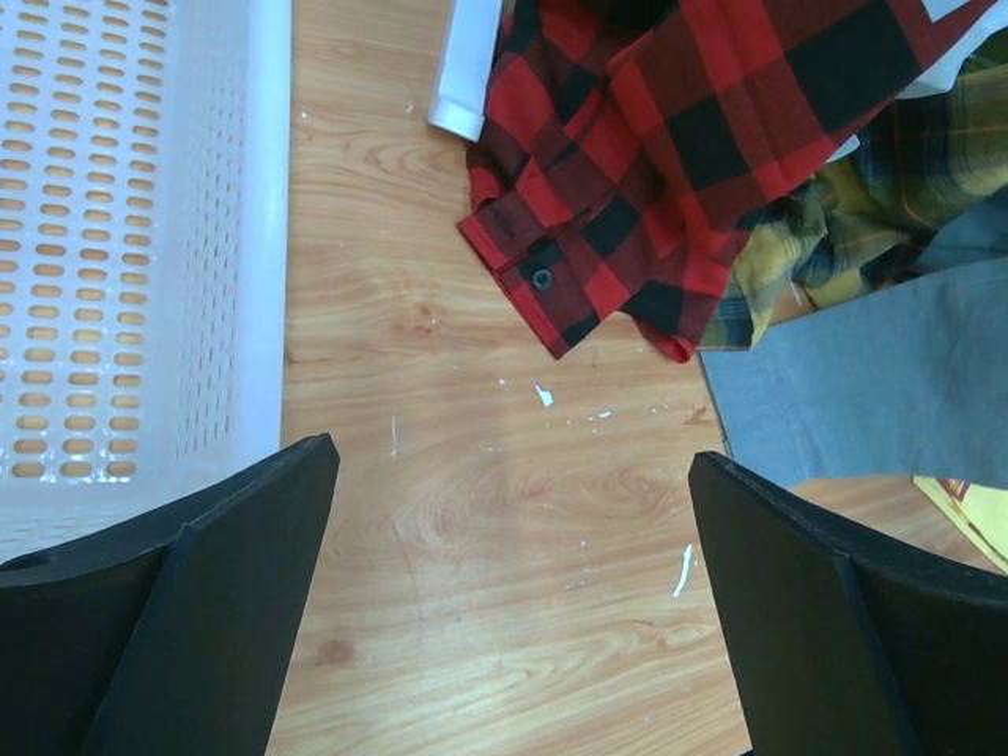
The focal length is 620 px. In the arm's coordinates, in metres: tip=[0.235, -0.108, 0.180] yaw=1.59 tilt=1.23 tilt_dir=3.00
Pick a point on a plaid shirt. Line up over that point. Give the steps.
Plaid shirt: at (649, 122)
Where the gripper would land: (362, 520)
Gap right in the picture ≈ 0.104 m
Gap up in the picture ≈ 0.196 m
Picture right, in the arm's axes = (cos(yaw), sin(yaw)) = (cos(1.59), sin(1.59)) = (-0.019, 1.000)
Picture up, in the arm's axes = (-sin(yaw), cos(yaw)) = (-1.000, -0.019)
Move = gap right × picture right + gap up × picture up = 0.104 × (-0.019, 1.000) + 0.196 × (-1.000, -0.019) = (-0.198, 0.100) m
New position = tip + move = (0.235, -0.108) + (-0.198, 0.100) = (0.037, -0.008) m
Distance to move = √((-0.198)² + 0.100²) = 0.222 m
Lined up to begin with (within 0.02 m)? 0.222 ≥ 0.02, so no
